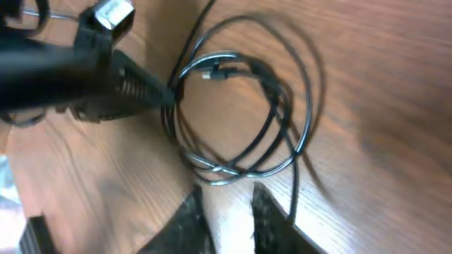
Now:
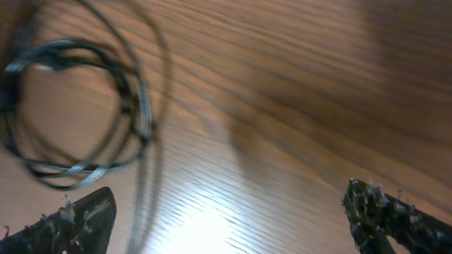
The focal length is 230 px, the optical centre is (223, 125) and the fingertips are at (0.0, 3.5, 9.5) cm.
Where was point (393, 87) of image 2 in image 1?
out of view
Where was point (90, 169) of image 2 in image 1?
[233, 171]
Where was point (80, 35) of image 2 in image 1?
[237, 49]
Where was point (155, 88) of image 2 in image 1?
[299, 97]
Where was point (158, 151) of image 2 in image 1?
[306, 161]
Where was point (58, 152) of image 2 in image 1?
[207, 147]
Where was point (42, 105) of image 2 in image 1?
[198, 106]
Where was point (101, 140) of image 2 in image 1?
[247, 144]
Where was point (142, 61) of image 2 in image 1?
[292, 75]
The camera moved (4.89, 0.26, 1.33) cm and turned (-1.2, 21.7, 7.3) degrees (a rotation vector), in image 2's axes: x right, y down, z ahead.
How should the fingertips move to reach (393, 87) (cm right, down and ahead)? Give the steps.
Same point in image 1: out of view, so can't triangulate
Estimated depth: about 15.2 cm
Right of the camera = (x - centre x) * depth / focal length = (393 - 223) * 15.2 / 230 = 11.2 cm
Down from the camera = (y - centre y) * depth / focal length = (87 - 125) * 15.2 / 230 = -2.5 cm
Offset = (right, down, depth) - fingertips = (11.2, -2.5, 15.2) - (0.0, 3.5, 9.5) = (11.2, -6.0, 5.7) cm
Between the fingers? no
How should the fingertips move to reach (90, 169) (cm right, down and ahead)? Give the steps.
Same point in image 1: (233, 171)
Lens distortion: small
Without the rotation = (233, 171) rotated by (1.2, -21.7, -7.3) degrees = (149, 172)
Shift in x = 149 - 90 = 59 px
Pixels from centre = 149 - 223 = -74 px
Depth = (focal length * move right - pixels from centre * move ahead) / shift = (230 * 4.89 - (-74) * 1.33) / 59 = (1124.7 - (-98.42)) / 59 = 1223.12 / 59 = 20.7 cm
Right of the camera = (x - centre x) * depth / focal length = (90 - 223) * 20.7 / 230 = -12.0 cm
Down from the camera = (y - centre y) * depth / focal length = (169 - 125) * 20.7 / 230 = 4.0 cm
Offset = (right, down, depth) - fingertips = (-12.0, 4.0, 20.7) - (0.0, 3.5, 9.5) = (-12.0, 0.5, 11.2) cm
Between the fingers? no
